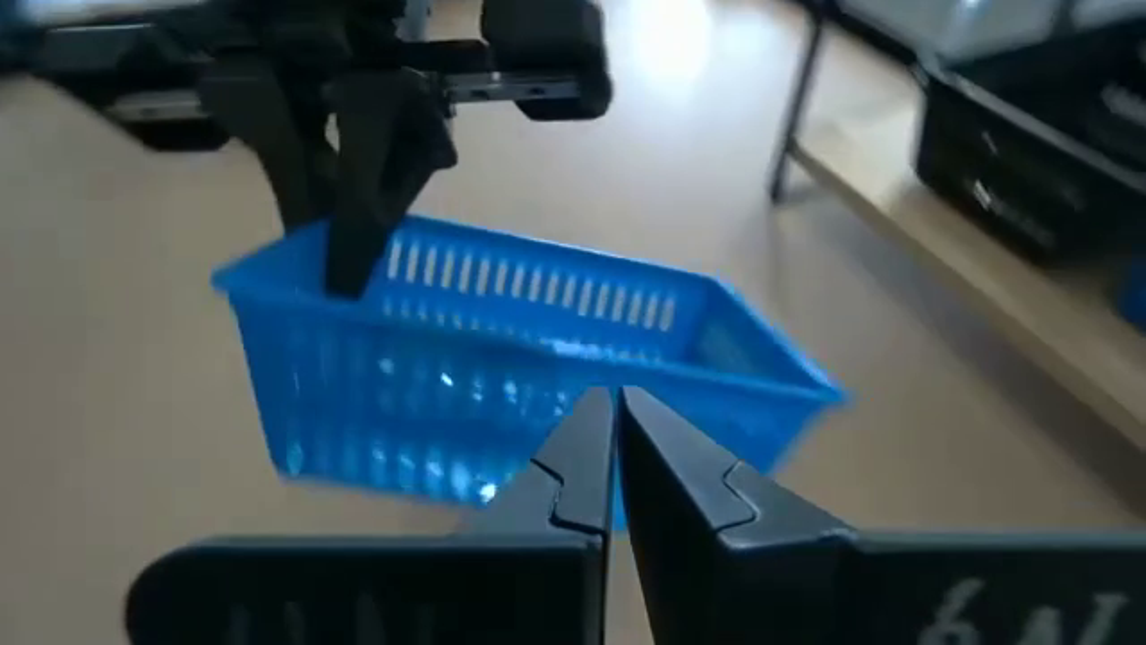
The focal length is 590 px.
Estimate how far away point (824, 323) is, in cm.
32.1
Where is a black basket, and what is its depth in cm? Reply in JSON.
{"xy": [1032, 140], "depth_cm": 25.5}
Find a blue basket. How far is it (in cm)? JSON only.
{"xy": [416, 405], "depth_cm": 15.3}
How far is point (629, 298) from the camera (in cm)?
23.2
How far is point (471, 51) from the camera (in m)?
0.174
